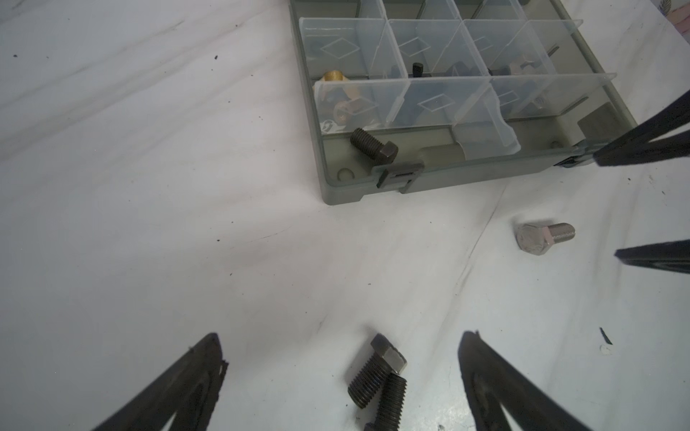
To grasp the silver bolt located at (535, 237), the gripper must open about 20 mm.
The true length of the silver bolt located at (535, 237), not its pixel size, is 46 mm.
